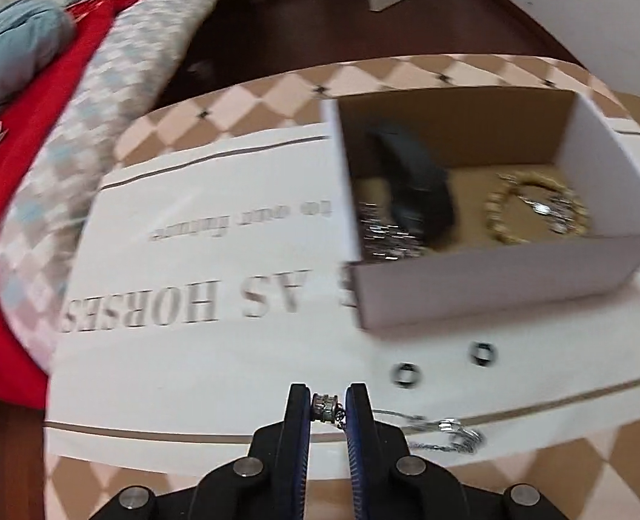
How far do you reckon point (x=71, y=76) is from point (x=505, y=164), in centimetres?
61.6 centimetres
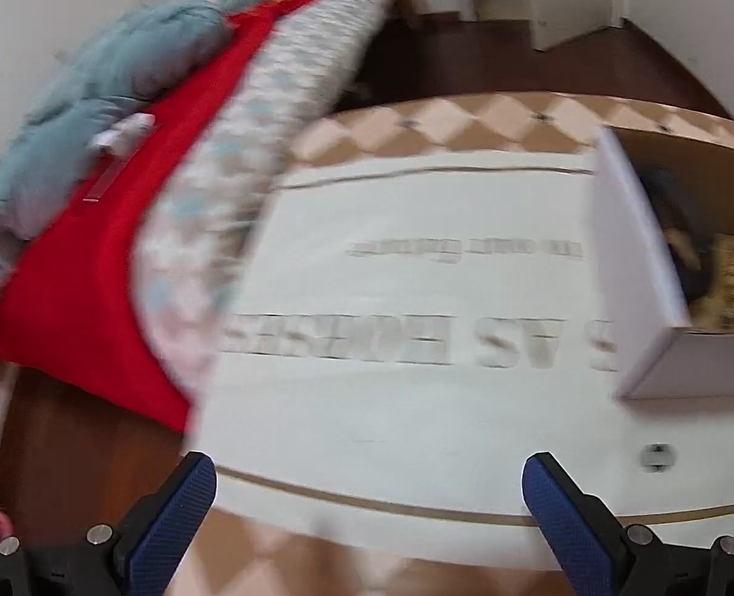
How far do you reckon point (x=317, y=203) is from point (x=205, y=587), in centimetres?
27.9 centimetres
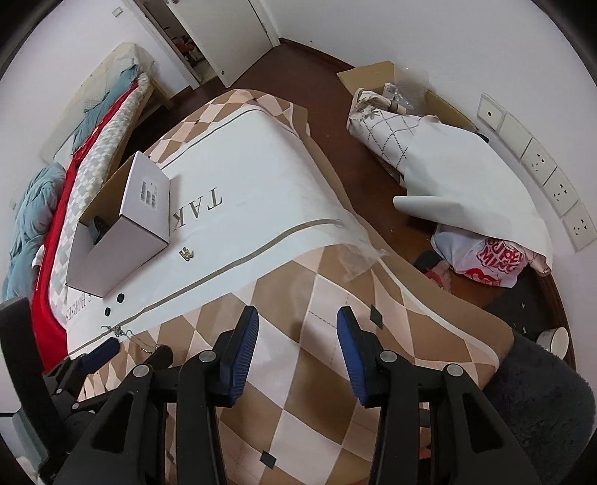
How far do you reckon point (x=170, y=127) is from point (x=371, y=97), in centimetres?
160.7 centimetres
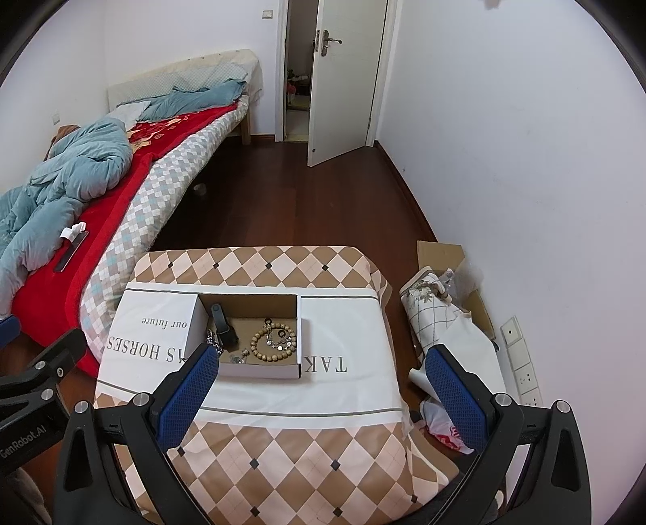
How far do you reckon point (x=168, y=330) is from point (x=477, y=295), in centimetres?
100.1 centimetres
